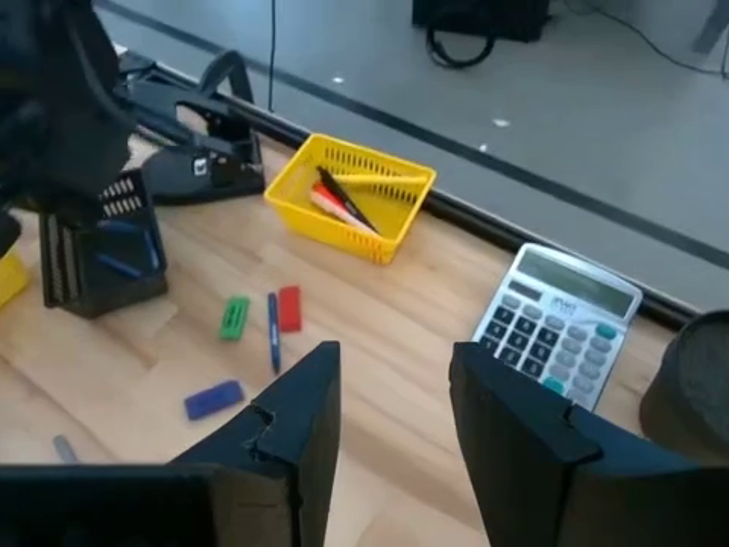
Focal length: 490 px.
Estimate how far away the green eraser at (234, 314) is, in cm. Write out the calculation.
True size ≈ 4.5 cm
Edges: (230, 339), (238, 297)
Size in the image = √((238 - 230)² + (339 - 297)²) = 43 px
Depth = focal length × true size / size in the image = 490 × 4.5 / 43 = 51.3 cm
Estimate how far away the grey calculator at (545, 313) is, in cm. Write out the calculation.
True size ≈ 12.0 cm
Edges: (496, 289), (618, 350)
Size in the image = √((618 - 496)² + (350 - 289)²) = 136 px
Depth = focal length × true size / size in the image = 490 × 12.0 / 136 = 43.2 cm
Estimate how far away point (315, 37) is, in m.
2.326
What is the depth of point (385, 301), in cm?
50.2
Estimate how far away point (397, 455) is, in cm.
41.4
